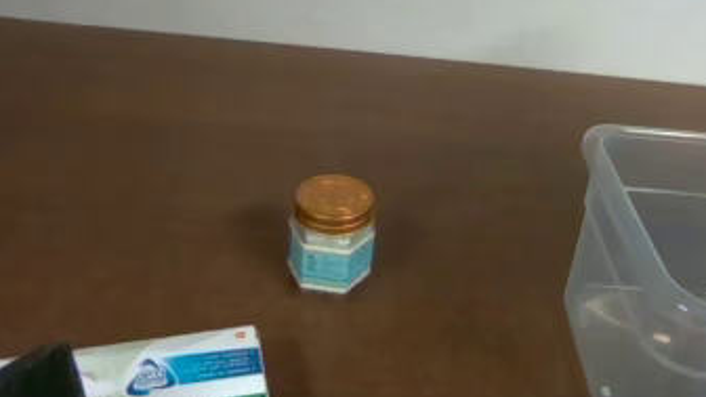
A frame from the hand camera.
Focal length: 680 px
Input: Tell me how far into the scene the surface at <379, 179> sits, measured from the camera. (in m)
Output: 0.46
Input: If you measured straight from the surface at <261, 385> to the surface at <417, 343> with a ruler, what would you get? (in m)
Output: 0.09
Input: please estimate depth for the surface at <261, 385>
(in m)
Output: 0.28
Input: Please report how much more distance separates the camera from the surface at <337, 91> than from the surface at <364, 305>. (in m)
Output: 0.20
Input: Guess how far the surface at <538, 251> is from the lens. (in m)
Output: 0.40
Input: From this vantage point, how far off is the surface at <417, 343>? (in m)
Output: 0.34
